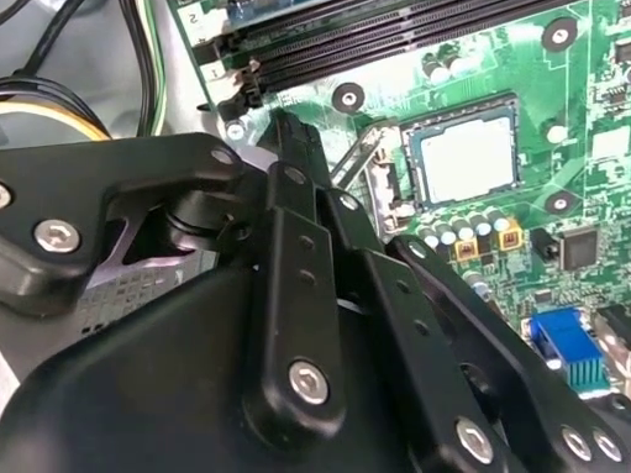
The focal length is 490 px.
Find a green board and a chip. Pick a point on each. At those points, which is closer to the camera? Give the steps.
Green board: at (573, 89), depth ≈ 18.0 cm
Chip: at (579, 243), depth ≈ 21.6 cm
Comparison: 18.0 < 21.6
Closer to the camera: green board
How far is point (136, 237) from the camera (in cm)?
10.8
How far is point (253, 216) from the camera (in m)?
0.11
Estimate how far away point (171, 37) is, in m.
0.18
